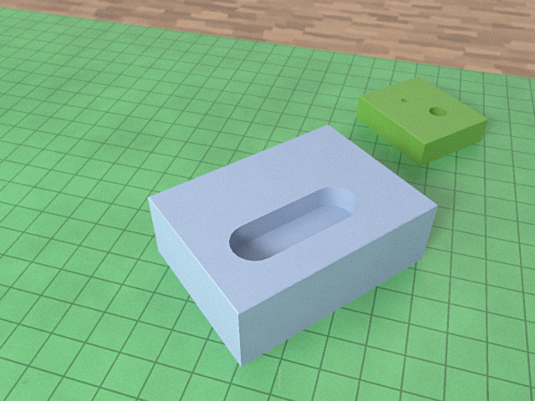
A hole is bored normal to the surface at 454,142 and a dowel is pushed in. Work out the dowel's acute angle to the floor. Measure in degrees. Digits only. 0
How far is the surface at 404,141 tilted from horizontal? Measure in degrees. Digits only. 90
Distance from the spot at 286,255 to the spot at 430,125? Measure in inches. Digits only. 6.5
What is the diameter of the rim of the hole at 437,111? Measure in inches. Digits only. 0.5
